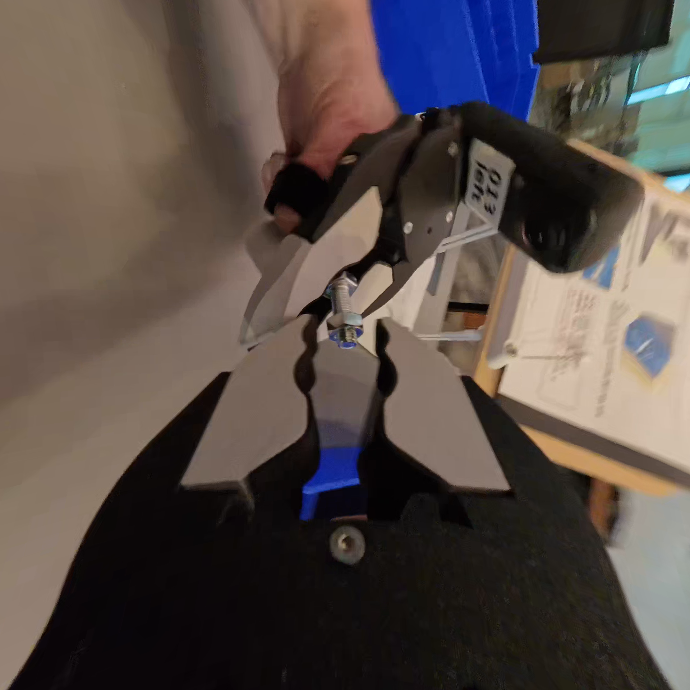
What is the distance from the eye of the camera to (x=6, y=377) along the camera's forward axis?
0.15 meters

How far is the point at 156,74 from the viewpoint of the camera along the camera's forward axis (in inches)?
7.06

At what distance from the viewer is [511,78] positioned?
0.47 m

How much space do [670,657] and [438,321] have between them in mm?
4694

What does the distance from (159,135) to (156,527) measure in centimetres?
22.9

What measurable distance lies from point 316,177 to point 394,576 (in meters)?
0.15

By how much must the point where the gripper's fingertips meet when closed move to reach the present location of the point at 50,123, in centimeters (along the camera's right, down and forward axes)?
(-15.3, -10.3, 0.7)

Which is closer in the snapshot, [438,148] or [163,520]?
[163,520]

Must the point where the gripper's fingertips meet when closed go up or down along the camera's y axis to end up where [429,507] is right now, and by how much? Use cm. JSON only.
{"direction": "down", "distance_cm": 4.3}

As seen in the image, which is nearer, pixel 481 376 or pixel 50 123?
pixel 50 123

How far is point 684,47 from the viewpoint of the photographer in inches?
140.04

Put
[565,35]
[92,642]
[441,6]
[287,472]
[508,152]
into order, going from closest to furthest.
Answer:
[92,642] → [287,472] → [508,152] → [441,6] → [565,35]

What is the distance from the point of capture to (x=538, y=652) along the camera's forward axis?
0.04 m

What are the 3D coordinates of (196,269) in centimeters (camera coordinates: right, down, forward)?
(-11.1, -5.6, 21.5)

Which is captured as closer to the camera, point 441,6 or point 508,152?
point 508,152

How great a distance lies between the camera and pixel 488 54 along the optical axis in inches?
17.51

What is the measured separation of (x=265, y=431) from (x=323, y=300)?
9.5 centimetres

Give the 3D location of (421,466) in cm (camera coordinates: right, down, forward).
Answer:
(1.7, 2.7, 6.5)

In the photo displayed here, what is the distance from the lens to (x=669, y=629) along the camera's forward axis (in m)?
2.77

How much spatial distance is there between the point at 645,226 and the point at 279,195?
403mm

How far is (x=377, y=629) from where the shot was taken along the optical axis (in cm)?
4.0

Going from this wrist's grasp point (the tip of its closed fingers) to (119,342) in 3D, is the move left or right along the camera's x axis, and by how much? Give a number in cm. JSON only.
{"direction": "left", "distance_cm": 14.6}

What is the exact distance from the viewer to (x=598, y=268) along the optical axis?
0.984 ft

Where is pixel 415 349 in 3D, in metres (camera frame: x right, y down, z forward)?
(0.025, 0.002, 0.104)

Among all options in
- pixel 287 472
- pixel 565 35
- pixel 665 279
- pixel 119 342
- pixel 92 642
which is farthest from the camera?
pixel 565 35

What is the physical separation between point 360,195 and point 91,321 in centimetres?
17.5

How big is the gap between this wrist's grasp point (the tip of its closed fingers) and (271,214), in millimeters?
66
